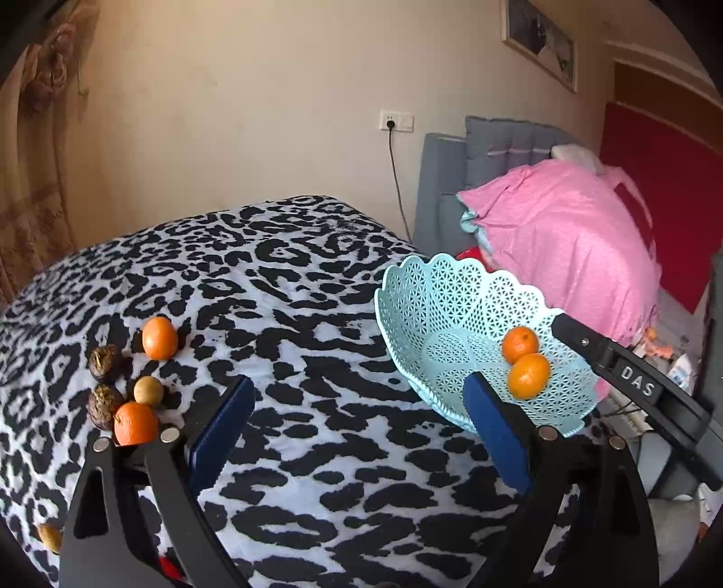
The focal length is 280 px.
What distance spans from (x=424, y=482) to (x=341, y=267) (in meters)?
0.260

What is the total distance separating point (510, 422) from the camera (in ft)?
0.238

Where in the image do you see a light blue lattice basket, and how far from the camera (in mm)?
(434, 312), 281 mm

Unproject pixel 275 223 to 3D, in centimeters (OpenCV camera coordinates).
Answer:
(-14.0, -12.7, 44.4)

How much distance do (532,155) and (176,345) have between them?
1.747m

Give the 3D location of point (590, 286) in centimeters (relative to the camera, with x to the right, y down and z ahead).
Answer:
(73.5, -3.8, 65.4)

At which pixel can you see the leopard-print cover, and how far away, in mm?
(294,281), 315 mm

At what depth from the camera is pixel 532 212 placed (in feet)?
3.067

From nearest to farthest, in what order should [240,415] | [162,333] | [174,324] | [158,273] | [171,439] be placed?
[171,439], [240,415], [162,333], [174,324], [158,273]

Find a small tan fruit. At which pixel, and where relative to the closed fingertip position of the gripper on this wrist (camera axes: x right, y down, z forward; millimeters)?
(148,390), offset (-162, 36, 31)

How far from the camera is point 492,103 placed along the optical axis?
119.1cm

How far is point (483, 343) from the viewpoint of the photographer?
261 millimetres

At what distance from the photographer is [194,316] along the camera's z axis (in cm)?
25.2

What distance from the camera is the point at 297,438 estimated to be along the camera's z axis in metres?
0.174

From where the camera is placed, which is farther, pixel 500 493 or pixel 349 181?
pixel 349 181

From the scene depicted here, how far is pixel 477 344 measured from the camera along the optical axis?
0.259 metres

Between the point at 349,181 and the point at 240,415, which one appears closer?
the point at 240,415

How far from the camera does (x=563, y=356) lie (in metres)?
0.206

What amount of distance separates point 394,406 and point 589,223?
976 mm

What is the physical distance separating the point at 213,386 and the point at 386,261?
258 mm
